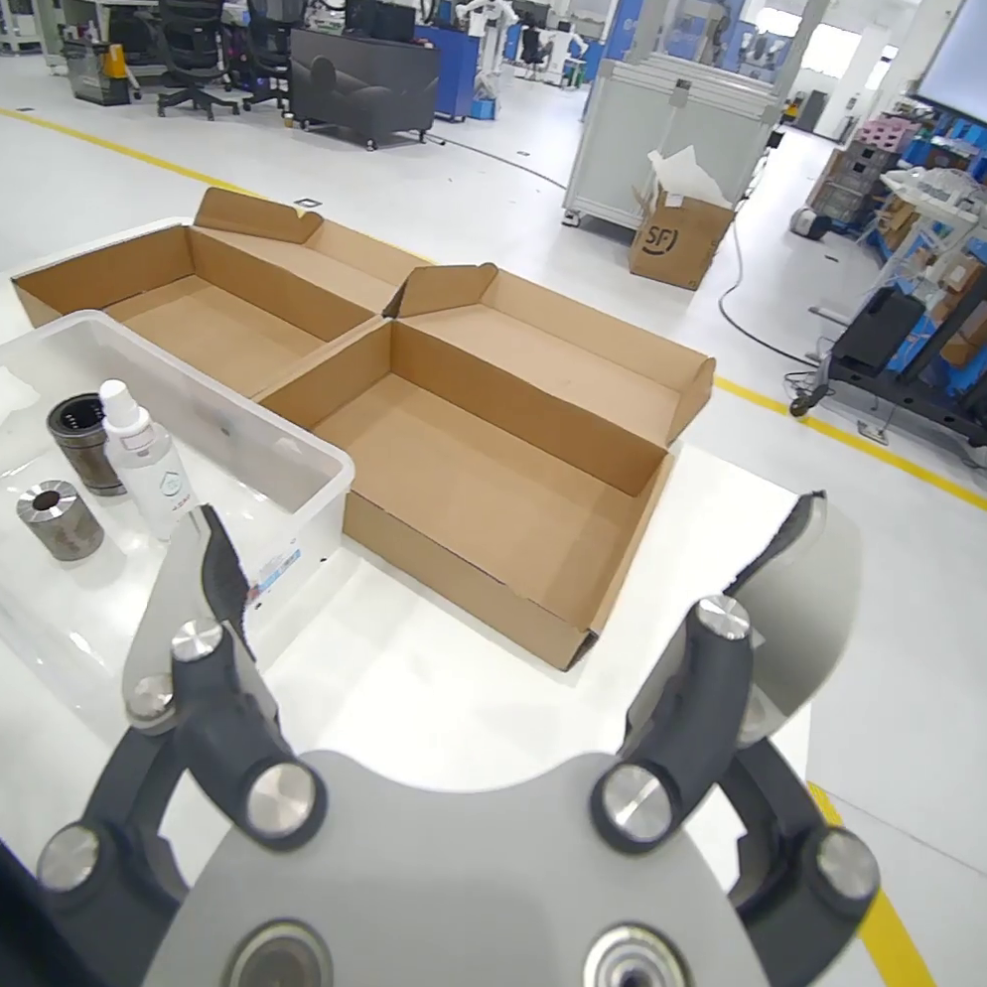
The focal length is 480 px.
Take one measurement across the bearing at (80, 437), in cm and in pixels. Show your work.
Physical size ≈ 8.0 cm
Edge pixels: (69, 398), (96, 495)
Size in the image = √((96 - 69)² + (495 - 398)²) = 101 px
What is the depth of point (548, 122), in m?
4.713
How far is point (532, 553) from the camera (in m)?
0.418
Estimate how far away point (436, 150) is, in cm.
340.0
